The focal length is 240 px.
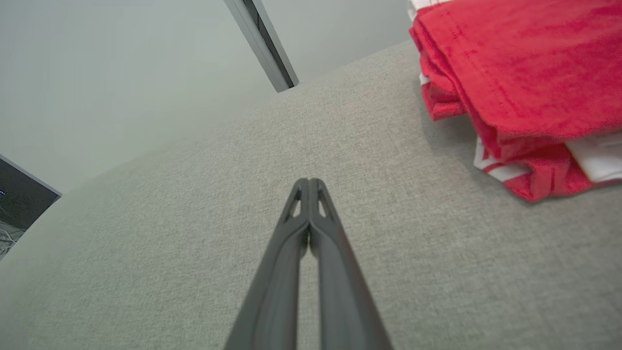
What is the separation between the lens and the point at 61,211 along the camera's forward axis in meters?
0.436

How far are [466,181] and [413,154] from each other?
39 mm

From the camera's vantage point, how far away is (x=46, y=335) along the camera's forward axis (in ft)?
0.664

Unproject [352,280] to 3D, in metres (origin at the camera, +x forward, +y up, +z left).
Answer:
(0.061, -0.026, -0.010)

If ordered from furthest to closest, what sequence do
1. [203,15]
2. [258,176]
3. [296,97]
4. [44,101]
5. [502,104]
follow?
[44,101] > [203,15] > [296,97] > [258,176] > [502,104]

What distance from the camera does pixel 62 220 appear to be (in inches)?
15.56

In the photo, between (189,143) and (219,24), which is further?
(219,24)

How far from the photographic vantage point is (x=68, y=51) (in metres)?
0.569

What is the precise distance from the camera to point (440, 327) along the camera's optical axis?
106mm

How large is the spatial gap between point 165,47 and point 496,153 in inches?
27.97

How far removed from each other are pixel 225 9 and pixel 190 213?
0.518m

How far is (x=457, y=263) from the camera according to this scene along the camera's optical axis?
11.9 cm

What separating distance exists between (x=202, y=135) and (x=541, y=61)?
1.243ft

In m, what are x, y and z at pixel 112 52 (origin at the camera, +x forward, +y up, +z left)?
(0.580, 0.302, 0.491)

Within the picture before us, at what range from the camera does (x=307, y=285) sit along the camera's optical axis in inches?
5.57

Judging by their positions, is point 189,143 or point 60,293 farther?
point 189,143

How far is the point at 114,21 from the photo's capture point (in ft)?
1.751

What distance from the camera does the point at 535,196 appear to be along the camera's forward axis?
0.116m

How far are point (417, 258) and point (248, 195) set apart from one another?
5.67 inches

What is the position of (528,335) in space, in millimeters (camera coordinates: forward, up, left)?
(92, -64, -87)

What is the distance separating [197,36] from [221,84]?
0.122m

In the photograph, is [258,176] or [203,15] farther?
[203,15]

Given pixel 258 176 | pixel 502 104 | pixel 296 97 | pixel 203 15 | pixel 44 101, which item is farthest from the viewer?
pixel 44 101
